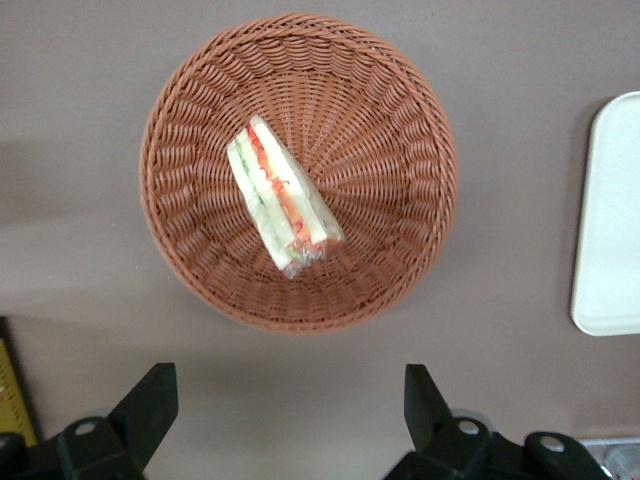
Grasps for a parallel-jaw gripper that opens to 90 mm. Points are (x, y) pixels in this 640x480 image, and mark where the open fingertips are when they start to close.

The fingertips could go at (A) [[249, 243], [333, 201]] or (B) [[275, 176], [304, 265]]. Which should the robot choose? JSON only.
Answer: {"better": "A", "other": "slips"}

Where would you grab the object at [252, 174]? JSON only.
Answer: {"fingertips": [[254, 244], [318, 182]]}

